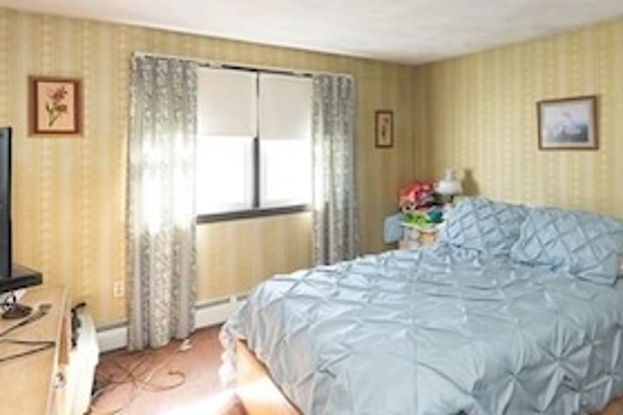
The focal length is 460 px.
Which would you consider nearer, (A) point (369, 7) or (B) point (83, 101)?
(A) point (369, 7)

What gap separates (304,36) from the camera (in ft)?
11.5

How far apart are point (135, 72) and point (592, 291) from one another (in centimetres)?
329

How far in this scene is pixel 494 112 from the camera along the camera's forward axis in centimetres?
372

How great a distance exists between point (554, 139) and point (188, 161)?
279 centimetres

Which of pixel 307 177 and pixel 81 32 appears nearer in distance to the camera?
pixel 81 32

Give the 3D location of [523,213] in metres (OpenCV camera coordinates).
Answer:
(1.51, 0.02, 2.98)

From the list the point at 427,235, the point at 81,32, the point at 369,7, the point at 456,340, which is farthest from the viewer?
the point at 427,235

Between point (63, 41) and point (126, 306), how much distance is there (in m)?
1.89

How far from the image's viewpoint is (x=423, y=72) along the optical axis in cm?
452

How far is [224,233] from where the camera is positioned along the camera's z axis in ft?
13.2

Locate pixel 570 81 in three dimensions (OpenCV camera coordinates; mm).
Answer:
(1945, -948, 3001)

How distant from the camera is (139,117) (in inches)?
139

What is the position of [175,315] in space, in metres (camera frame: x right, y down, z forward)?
(-0.92, 0.75, 3.83)

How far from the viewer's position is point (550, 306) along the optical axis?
6.86 feet

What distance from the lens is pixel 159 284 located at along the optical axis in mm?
3712

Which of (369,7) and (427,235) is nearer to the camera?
(369,7)

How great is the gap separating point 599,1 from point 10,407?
3137mm

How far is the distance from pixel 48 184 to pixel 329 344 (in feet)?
8.02

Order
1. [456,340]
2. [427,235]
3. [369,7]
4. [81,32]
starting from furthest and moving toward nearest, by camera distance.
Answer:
[427,235], [81,32], [369,7], [456,340]

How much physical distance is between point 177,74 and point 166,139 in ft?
1.60

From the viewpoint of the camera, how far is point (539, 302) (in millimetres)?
2151

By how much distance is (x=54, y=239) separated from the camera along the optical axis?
3531 millimetres
